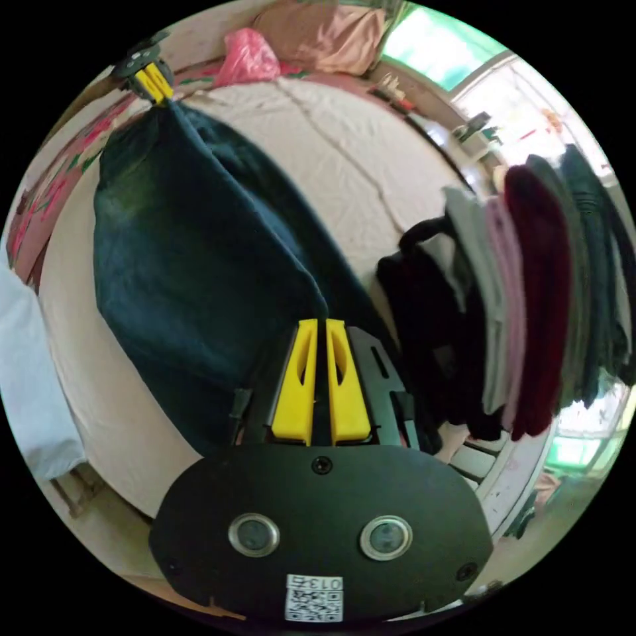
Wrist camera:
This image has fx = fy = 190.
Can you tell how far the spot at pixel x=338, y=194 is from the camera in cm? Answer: 30.2 cm
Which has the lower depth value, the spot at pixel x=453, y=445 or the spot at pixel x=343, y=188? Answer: The spot at pixel x=343, y=188
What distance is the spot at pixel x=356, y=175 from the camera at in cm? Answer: 31.9 cm
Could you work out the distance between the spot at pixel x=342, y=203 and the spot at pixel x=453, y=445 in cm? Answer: 66.1 cm
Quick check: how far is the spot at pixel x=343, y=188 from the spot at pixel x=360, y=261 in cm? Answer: 15.9 cm
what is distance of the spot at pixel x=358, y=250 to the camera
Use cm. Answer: 30.6 cm
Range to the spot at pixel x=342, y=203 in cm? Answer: 30.3 cm
